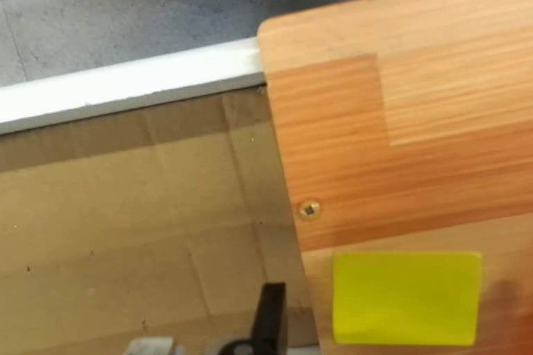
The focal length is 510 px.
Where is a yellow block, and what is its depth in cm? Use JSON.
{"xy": [404, 293], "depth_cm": 17.9}
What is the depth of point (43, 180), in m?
0.254
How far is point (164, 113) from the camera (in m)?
0.240
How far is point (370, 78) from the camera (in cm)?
16.0
